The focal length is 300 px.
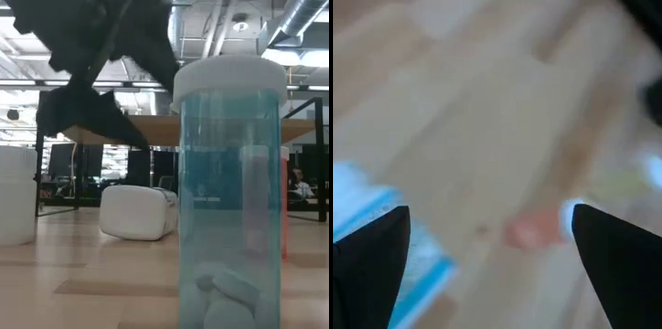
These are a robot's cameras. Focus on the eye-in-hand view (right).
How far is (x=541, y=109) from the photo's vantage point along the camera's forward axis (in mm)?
282

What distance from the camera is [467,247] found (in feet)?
0.659

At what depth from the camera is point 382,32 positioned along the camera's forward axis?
0.214 meters

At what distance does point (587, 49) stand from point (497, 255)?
0.865ft

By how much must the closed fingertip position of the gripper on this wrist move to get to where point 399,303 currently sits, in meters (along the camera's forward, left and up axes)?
(0.024, 0.044, -0.045)

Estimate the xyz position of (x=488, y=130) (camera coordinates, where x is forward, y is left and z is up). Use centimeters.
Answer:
(24.1, 0.8, 2.7)

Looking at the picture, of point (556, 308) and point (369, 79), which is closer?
point (369, 79)

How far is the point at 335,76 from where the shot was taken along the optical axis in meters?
0.184

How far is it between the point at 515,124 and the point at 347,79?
5.38 inches

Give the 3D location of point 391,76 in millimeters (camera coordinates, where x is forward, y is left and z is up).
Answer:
(207, 77, 64)

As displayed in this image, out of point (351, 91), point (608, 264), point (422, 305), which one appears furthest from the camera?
point (351, 91)

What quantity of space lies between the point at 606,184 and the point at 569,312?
127 millimetres

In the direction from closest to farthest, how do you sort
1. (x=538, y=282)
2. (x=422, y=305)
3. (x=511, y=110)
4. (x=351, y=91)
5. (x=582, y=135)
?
(x=422, y=305)
(x=351, y=91)
(x=538, y=282)
(x=511, y=110)
(x=582, y=135)

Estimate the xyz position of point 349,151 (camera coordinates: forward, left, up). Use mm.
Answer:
(176, 92, 8)

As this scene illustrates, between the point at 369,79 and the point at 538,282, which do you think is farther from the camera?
the point at 538,282

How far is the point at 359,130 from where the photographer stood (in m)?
0.184

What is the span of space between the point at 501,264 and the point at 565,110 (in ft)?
0.541

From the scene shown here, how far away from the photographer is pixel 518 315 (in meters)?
0.206

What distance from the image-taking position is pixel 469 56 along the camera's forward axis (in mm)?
253

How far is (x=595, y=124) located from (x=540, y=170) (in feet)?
0.327

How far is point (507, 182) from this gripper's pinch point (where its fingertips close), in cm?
12.6

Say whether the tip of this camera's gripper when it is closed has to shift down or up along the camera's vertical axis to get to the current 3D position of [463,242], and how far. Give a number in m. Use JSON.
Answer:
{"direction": "down", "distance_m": 0.033}

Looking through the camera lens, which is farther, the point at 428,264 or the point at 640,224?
the point at 640,224

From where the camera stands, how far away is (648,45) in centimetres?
44.1

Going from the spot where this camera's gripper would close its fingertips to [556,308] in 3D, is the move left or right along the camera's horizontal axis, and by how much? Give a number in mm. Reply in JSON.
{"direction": "right", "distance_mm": 46}

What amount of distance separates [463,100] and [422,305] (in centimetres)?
15.4

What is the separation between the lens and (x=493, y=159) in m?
0.235
